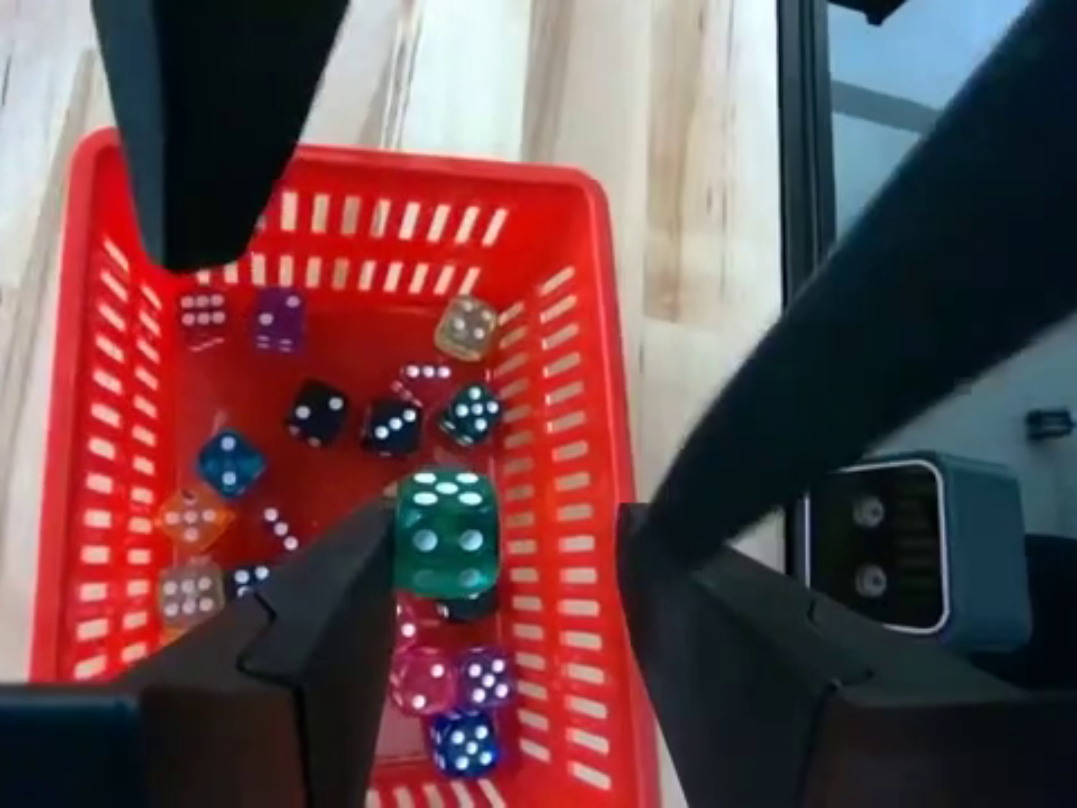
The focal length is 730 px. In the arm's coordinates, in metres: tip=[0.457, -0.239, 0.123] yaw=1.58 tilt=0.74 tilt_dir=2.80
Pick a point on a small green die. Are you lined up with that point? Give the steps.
Small green die: pixel (445, 517)
Where the gripper would land, going straight down: (505, 536)
Gap right in the image ≈ -0.013 m
Gap up in the image ≈ 0.000 m
Image right, in the arm's axes = (cos(yaw), sin(yaw)) = (cos(1.58), sin(1.58)) = (-0.009, 1.000)
Image up, in the arm's axes = (-sin(yaw), cos(yaw)) = (-1.000, -0.009)
Move = gap right × image right + gap up × image up = -0.013 × (-0.009, 1.000) + 0.000 × (-1.000, -0.009) = (0.000, -0.013) m
Target = tip + move = (0.457, -0.239) + (0.000, -0.013) = (0.457, -0.252) m
Length of the move = √(0.000² + (-0.013)²) = 0.013 m
Lined up (within 0.02 m)? 0.013 < 0.02, so yes
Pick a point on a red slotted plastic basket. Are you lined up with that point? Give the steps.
Red slotted plastic basket: pixel (396, 232)
Where the gripper would land, going straight down: (505, 536)
Gap right in the image ≈ -0.006 m
Gap up in the image ≈ 0.082 m
Image right, in the arm's axes = (cos(yaw), sin(yaw)) = (cos(1.58), sin(1.58)) = (-0.009, 1.000)
Image up, in the arm's axes = (-sin(yaw), cos(yaw)) = (-1.000, -0.009)
Move = gap right × image right + gap up × image up = -0.006 × (-0.009, 1.000) + 0.082 × (-1.000, -0.009) = (-0.082, -0.007) m
Target = tip + move = (0.457, -0.239) + (-0.082, -0.007) = (0.375, -0.246) m
Length of the move = √((-0.082)² + (-0.007)²) = 0.082 m
Lined up (within 0.02 m)? 0.082 ≥ 0.02, so no
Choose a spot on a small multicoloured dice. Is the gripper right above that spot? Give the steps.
Small multicoloured dice: pixel (281, 301)
Where the gripper would land, going straight down: (505, 536)
Gap right in the image ≈ -0.031 m
Gap up in the image ≈ 0.071 m
Image right, in the arm's axes = (cos(yaw), sin(yaw)) = (cos(1.58), sin(1.58)) = (-0.009, 1.000)
Image up, in the arm's axes = (-sin(yaw), cos(yaw)) = (-1.000, -0.009)
Move = gap right × image right + gap up × image up = -0.031 × (-0.009, 1.000) + 0.071 × (-1.000, -0.009) = (-0.071, -0.032) m
Target = tip + move = (0.457, -0.239) + (-0.071, -0.032) = (0.386, -0.271) m
Length of the move = √((-0.071)² + (-0.032)²) = 0.078 m
Lined up (within 0.02 m)? 0.078 ≥ 0.02, so no
